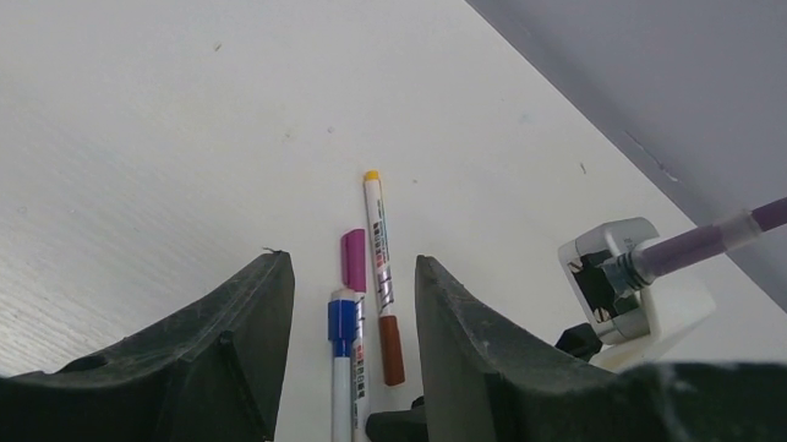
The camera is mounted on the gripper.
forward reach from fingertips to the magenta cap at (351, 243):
11.4 cm
